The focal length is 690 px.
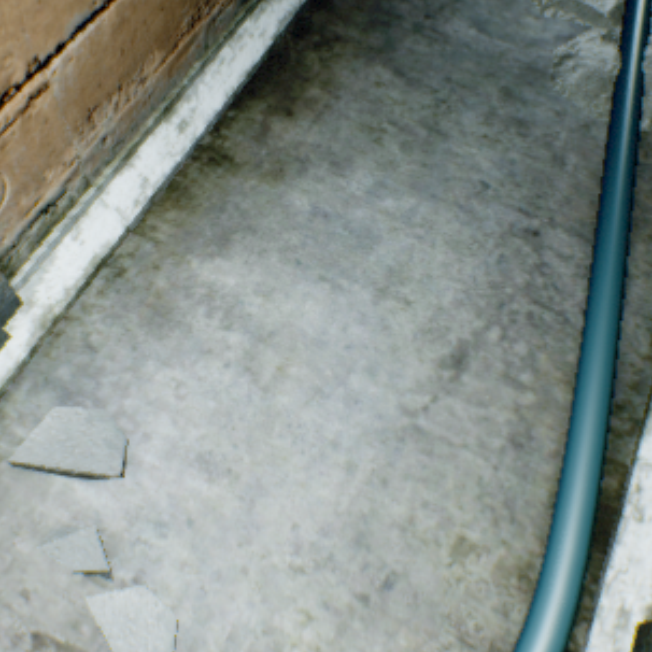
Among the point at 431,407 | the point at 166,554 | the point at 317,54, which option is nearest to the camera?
the point at 166,554

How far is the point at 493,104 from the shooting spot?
2.33 meters

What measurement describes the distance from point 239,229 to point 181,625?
42.1 inches

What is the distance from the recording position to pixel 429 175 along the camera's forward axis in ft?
7.17

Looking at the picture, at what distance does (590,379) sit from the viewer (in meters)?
1.82

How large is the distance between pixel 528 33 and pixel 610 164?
70cm

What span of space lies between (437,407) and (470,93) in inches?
45.5

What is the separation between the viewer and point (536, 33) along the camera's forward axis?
2.50m

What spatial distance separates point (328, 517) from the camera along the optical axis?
1.72 m

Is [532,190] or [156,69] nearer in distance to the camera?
[156,69]

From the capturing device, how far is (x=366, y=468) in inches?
69.9

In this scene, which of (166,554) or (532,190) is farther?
(532,190)

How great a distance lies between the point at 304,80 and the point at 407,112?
0.38 metres

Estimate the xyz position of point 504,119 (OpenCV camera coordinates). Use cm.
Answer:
(60, -71, 230)

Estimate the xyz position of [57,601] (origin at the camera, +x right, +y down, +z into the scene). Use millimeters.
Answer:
(-614, 618, 1614)

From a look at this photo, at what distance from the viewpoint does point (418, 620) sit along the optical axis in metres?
1.64

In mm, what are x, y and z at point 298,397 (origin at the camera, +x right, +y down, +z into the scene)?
(-77, 180, 1848)

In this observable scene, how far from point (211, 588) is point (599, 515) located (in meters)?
0.94

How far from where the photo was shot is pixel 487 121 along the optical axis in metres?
2.29

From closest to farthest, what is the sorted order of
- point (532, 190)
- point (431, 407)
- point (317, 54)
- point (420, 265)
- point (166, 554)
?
point (166, 554)
point (431, 407)
point (420, 265)
point (532, 190)
point (317, 54)

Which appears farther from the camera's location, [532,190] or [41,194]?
[532,190]

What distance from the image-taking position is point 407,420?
1834 mm

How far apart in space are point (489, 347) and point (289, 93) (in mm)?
1106
